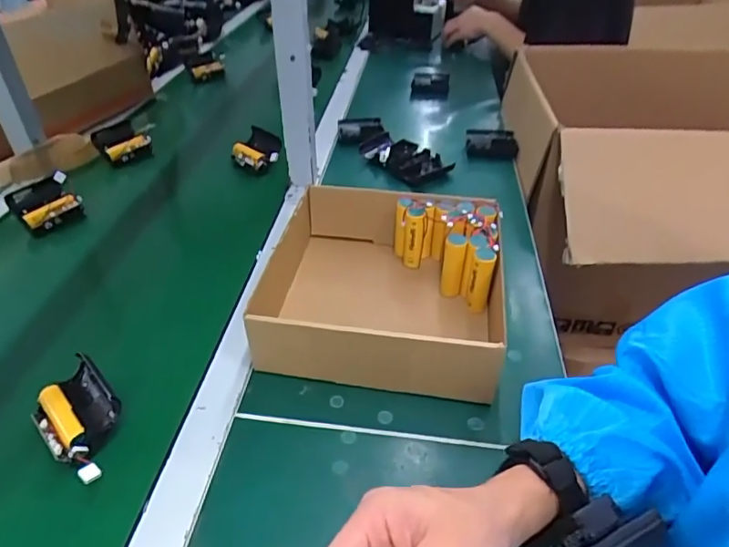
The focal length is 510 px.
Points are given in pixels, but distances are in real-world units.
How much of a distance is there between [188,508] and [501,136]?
0.741m

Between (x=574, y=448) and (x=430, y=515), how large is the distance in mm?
111

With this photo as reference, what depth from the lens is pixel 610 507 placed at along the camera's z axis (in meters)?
0.303

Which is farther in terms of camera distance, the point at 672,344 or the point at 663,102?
the point at 663,102

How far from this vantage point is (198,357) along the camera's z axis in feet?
4.607

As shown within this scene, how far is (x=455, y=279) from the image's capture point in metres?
0.559

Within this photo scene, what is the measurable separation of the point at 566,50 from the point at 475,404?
32.20 inches

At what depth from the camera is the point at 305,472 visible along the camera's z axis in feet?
1.377

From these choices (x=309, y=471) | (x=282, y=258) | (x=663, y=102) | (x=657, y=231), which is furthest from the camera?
(x=663, y=102)

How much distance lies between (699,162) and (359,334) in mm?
483

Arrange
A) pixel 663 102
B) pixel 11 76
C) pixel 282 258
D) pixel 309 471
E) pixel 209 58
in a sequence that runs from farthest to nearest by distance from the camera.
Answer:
1. pixel 209 58
2. pixel 663 102
3. pixel 11 76
4. pixel 282 258
5. pixel 309 471

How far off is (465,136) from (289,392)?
582mm

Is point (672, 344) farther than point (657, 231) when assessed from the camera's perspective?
No

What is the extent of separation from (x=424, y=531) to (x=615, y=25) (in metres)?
1.133

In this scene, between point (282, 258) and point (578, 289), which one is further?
point (578, 289)

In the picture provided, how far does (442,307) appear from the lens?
1.916 feet

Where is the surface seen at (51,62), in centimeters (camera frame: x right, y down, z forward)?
(-68.2, -45.9, 107.8)

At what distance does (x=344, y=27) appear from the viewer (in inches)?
70.12

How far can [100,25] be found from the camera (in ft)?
3.295

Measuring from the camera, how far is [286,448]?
0.434 metres

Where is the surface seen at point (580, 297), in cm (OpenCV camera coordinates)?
(35.5, 4.0, 87.2)

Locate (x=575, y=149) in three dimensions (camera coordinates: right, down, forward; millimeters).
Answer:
(255, -151, 642)

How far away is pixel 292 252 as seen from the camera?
1.807ft
